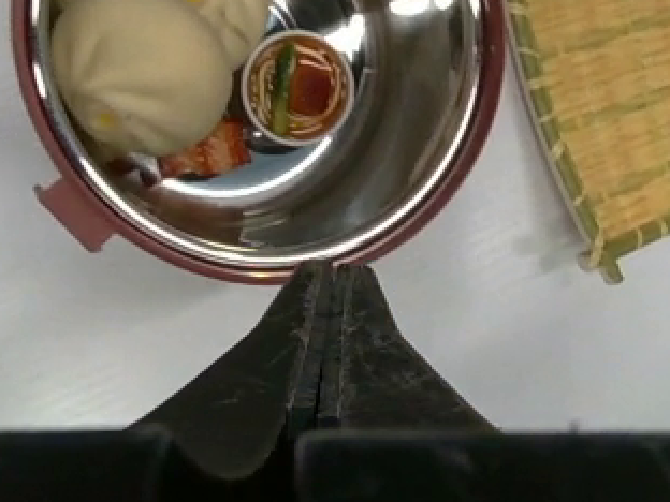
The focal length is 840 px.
Which of the two, point 529,31 or point 370,286, is further from the camera?
Answer:
Point 529,31
Report the point-to-point distance between point 22,20 and point 529,31. In centimetres, please.
Answer:
22.1 centimeters
10 centimeters — is point 22,20 closer than that to the camera?
Answer:
Nope
From where the camera stands, is point 16,419 or point 514,290 closer?
Answer:
Point 16,419
